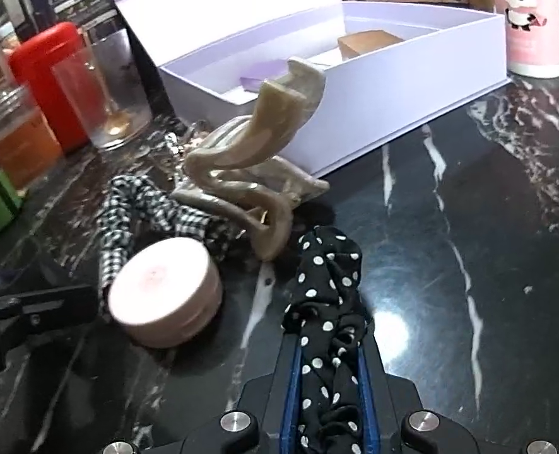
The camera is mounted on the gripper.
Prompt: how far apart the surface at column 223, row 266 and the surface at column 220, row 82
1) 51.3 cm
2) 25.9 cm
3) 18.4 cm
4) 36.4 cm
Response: 2) 25.9 cm

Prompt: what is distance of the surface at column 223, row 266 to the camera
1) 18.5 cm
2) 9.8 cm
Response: 1) 18.5 cm

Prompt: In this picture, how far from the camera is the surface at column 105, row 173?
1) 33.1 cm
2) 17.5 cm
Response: 1) 33.1 cm

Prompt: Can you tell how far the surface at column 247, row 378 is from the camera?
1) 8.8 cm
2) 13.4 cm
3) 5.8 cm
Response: 2) 13.4 cm

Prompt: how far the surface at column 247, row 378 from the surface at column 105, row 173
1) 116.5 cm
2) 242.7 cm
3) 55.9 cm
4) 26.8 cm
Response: 4) 26.8 cm

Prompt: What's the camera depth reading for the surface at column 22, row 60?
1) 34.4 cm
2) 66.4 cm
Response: 1) 34.4 cm

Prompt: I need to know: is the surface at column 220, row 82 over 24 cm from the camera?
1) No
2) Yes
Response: 2) Yes

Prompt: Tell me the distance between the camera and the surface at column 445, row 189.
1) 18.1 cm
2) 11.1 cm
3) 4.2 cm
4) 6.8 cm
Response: 1) 18.1 cm

